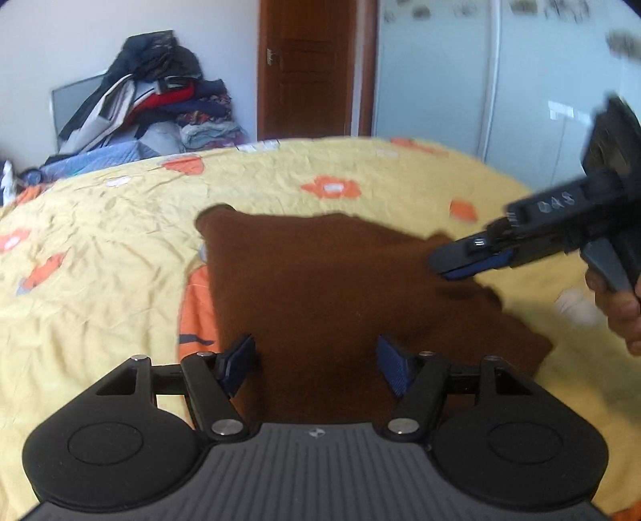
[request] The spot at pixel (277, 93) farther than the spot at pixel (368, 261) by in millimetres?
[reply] Relative to the camera, the spot at pixel (277, 93) is deeper than the spot at pixel (368, 261) by 1946 mm.
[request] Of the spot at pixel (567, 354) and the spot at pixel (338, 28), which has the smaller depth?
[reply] Depth-wise, of the spot at pixel (567, 354) and the spot at pixel (338, 28), the nearer is the spot at pixel (567, 354).
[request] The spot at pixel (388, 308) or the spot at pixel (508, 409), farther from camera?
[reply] Of the spot at pixel (388, 308) and the spot at pixel (508, 409), the one sitting further away is the spot at pixel (388, 308).
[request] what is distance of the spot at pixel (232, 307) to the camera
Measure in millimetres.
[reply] The camera sees the spot at pixel (232, 307) at a depth of 190 mm.
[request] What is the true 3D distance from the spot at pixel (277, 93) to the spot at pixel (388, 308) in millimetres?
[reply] The straight-line distance between the spot at pixel (277, 93) and the spot at pixel (388, 308) is 2494 mm.
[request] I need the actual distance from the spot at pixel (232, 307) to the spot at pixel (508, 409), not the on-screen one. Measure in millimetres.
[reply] Taking depth into account, the spot at pixel (232, 307) and the spot at pixel (508, 409) are 168 mm apart.
